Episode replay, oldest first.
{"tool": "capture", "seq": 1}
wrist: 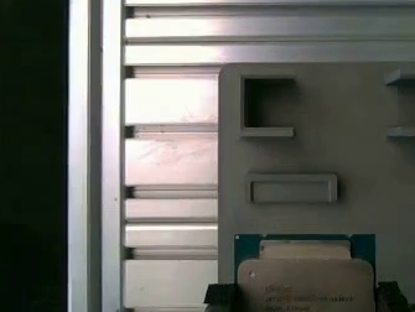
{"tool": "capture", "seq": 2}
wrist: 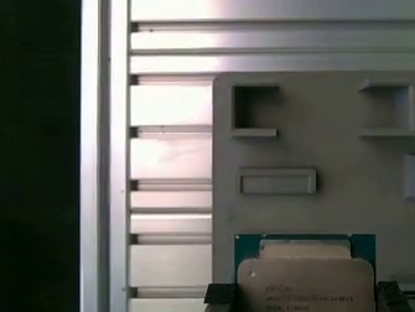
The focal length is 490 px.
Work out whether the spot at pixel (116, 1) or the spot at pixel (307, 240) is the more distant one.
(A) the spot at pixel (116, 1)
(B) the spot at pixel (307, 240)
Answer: A
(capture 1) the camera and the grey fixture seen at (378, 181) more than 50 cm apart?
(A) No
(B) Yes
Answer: A
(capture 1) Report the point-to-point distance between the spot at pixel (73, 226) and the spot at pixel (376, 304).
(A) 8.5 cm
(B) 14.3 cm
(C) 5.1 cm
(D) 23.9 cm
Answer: D
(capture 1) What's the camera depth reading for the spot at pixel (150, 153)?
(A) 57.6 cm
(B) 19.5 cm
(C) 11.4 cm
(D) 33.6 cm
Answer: D
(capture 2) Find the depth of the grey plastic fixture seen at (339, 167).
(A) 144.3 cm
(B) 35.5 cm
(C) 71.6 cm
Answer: B
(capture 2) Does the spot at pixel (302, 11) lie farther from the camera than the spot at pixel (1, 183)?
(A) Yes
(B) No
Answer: B
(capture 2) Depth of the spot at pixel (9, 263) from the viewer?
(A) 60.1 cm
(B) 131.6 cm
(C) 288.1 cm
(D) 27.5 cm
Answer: B
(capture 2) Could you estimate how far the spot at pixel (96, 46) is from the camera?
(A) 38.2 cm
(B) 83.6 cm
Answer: A
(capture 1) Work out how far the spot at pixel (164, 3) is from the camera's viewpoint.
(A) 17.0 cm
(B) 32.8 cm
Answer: B
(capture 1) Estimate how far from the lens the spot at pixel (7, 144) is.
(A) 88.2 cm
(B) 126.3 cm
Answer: B
